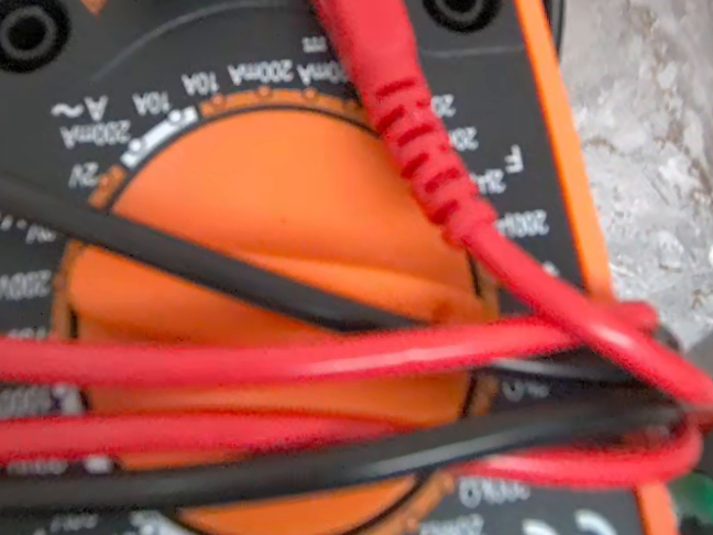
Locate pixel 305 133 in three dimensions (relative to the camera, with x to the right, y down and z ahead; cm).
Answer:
(-0.5, -1.3, 7.5)

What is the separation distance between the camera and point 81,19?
0.076 metres

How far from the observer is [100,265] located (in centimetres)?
6.8

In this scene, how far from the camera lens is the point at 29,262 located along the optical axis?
0.230 ft

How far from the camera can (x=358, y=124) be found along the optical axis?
0.075 metres

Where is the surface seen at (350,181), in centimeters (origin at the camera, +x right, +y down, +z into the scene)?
(-0.1, -0.8, 7.4)

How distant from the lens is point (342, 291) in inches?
2.71

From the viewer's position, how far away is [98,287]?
0.222ft

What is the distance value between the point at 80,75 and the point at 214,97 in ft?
0.046

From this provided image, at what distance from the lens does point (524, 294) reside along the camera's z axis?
6.7 cm

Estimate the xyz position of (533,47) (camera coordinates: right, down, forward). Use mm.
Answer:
(20, -23, 80)

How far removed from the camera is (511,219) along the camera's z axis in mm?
75

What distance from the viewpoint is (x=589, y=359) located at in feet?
0.238
